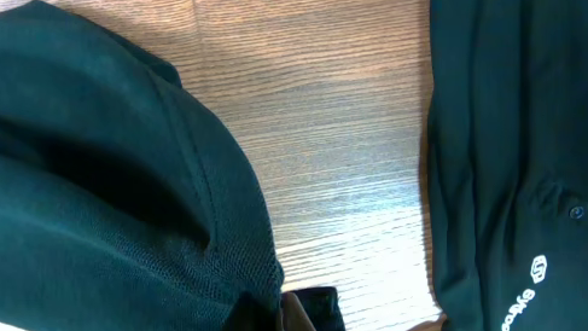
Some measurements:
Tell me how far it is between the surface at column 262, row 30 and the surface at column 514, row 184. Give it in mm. Roughly 236 mm in a straight line.
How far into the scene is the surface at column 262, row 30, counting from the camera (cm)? 28.0 cm from the camera.
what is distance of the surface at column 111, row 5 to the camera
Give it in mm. Maybe 253 mm.
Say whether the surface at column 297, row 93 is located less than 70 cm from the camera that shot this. yes
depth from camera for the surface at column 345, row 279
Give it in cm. It's roughly 33.0 cm from the lens.
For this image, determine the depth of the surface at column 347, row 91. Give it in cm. I'd say 30.2 cm.
